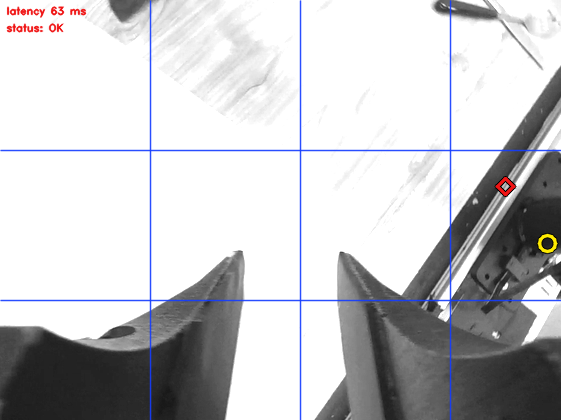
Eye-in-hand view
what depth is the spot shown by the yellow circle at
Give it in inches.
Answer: 15.4
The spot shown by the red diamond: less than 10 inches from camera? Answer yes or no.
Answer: no
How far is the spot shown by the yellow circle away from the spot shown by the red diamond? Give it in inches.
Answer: 3.1
